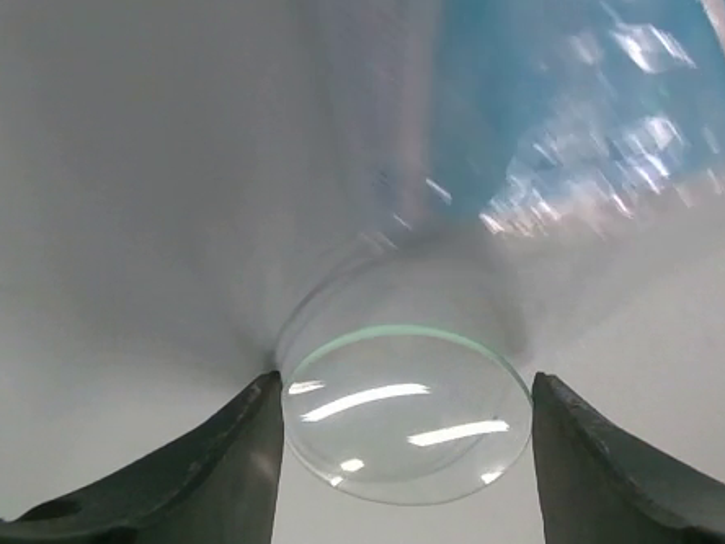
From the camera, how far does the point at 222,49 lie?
4.53 inches

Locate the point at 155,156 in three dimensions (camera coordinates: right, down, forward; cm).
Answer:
(-3.8, -2.1, 12.3)

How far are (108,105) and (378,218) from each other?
53mm

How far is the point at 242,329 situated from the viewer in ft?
0.470

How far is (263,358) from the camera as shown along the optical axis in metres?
0.147

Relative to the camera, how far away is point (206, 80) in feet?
0.385

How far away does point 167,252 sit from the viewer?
0.436 feet

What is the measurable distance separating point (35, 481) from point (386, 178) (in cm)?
11.6

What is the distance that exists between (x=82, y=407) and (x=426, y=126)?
101mm

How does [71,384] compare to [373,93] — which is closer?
[373,93]

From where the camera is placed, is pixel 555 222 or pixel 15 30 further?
pixel 555 222

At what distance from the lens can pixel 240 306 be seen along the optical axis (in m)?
0.140

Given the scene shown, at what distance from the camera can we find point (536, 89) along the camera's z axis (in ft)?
0.396

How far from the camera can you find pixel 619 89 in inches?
4.79

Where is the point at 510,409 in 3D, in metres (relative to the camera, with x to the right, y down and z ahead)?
(0.038, 0.035, 0.158)

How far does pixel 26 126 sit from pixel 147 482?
70 millimetres

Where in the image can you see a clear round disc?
(407,419)

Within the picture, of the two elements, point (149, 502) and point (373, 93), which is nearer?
point (149, 502)
